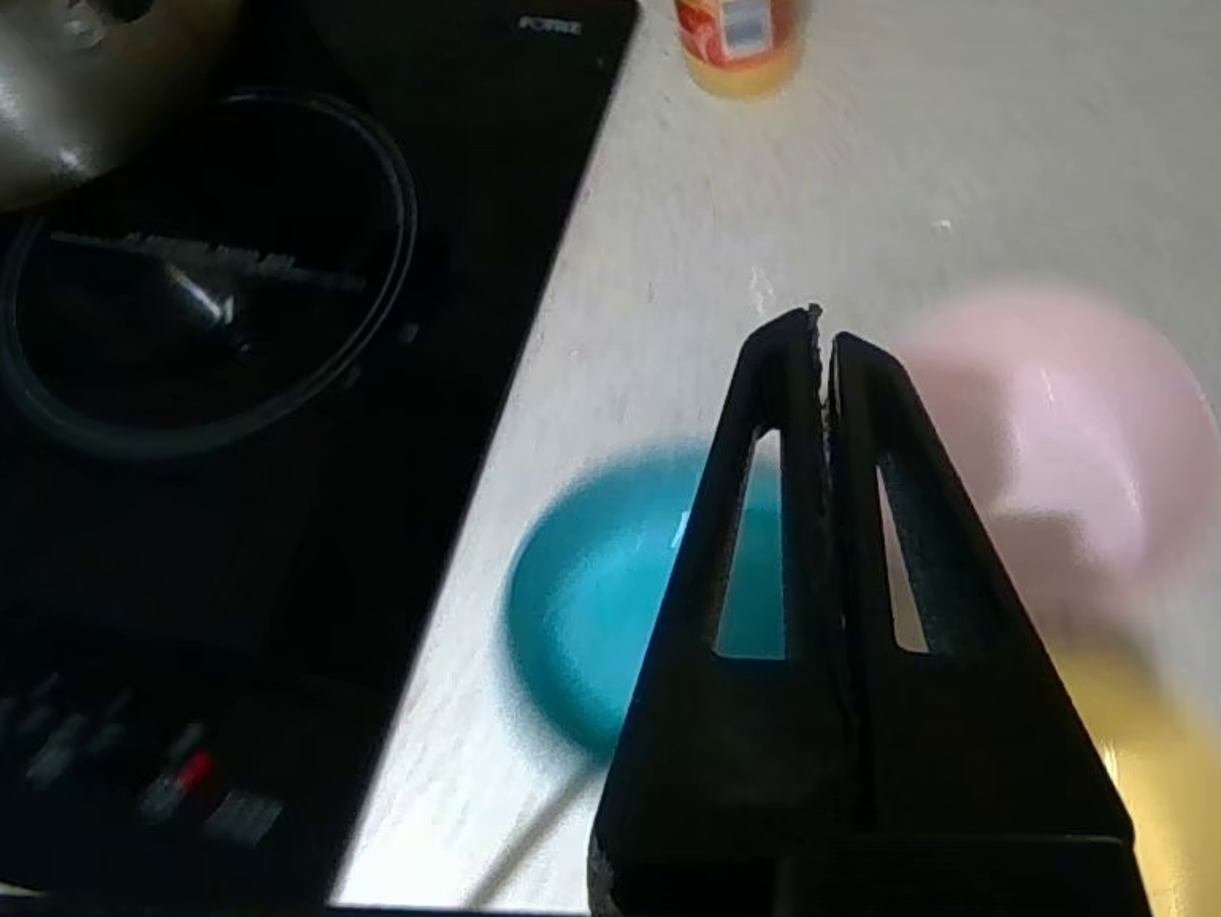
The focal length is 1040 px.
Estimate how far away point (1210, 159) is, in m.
0.439
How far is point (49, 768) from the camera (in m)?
0.347
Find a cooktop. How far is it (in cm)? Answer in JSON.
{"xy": [114, 470], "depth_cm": 39.8}
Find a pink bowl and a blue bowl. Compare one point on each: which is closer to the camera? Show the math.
Pink bowl: pixel (1052, 378), depth ≈ 39.8 cm
Blue bowl: pixel (593, 565), depth ≈ 35.3 cm
Compare the depths: 35.3 < 39.8
Answer: blue bowl
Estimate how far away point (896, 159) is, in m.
0.444
